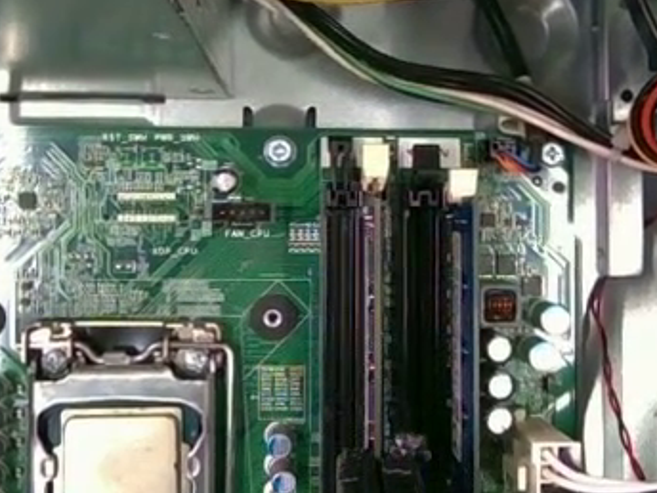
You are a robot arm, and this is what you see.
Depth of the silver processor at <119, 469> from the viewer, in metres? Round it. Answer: 0.19 m
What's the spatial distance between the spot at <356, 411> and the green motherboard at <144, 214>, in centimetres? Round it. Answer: 7 cm
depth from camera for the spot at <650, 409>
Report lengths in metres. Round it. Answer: 0.22 m
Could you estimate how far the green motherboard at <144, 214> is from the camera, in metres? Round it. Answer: 0.20 m
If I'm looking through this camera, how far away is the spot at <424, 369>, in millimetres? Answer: 192 mm
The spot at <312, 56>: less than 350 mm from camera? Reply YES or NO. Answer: YES
